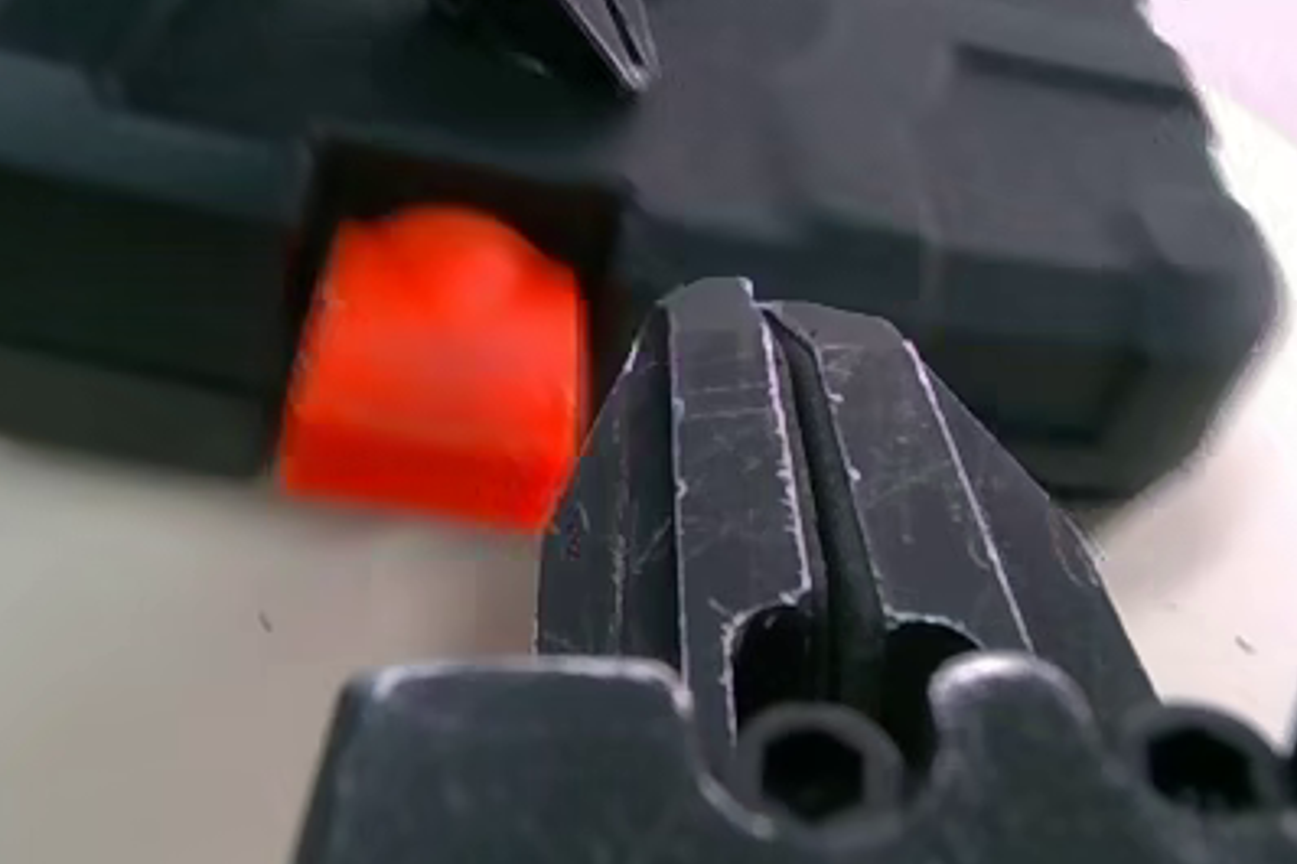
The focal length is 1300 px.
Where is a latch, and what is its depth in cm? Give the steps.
Pixel: (428, 366)
Opposite edges: (422, 513), (467, 210)
Apparent size = √((467 - 422)² + (513 - 210)²) = 306 px
Physical size ≈ 3.5 cm
Distance from the camera = focal length · physical size / apparent size = 1300 · 3.5 / 306 = 14.9 cm
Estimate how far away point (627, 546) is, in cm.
7.0
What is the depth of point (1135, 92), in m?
0.200
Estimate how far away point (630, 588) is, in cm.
6.7
